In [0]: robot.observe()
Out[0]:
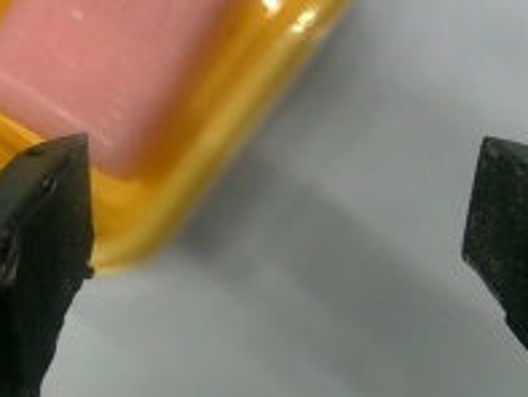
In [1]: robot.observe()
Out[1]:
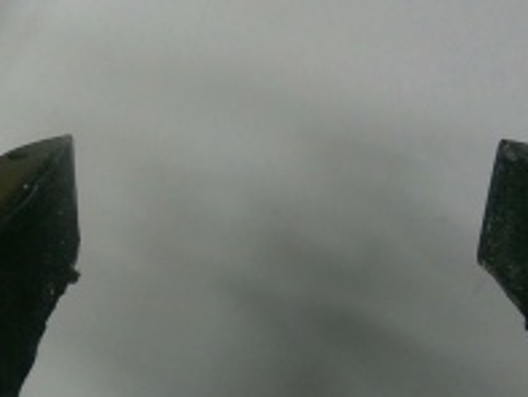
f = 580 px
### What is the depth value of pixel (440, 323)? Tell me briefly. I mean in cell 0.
Looks like 181 mm.

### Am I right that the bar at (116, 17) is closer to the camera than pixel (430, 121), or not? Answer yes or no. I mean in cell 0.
Yes.

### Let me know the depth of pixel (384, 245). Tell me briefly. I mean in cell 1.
165 mm from the camera.

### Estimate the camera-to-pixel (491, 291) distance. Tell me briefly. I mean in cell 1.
I'd estimate 162 mm.

